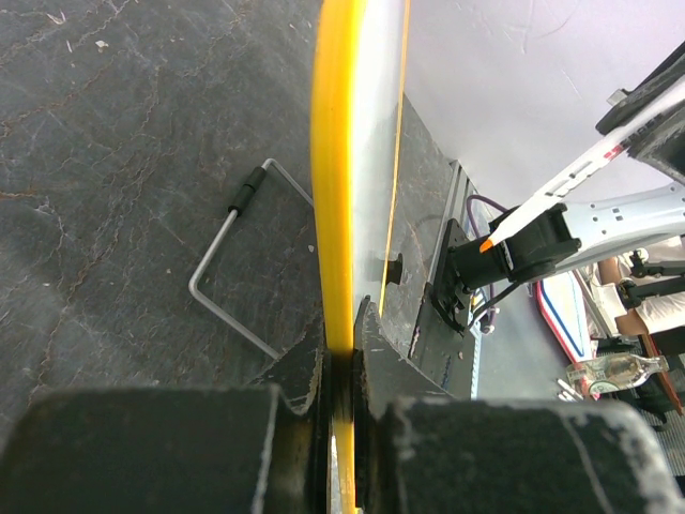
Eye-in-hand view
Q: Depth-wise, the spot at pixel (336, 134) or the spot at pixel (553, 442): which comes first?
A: spot at pixel (553, 442)
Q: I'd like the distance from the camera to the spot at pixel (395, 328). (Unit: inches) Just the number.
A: 16.4
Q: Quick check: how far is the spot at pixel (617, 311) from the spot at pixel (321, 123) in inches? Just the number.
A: 66.7
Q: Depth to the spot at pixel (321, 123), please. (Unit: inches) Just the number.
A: 2.5
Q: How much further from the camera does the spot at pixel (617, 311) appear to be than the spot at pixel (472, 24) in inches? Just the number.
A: 31.2
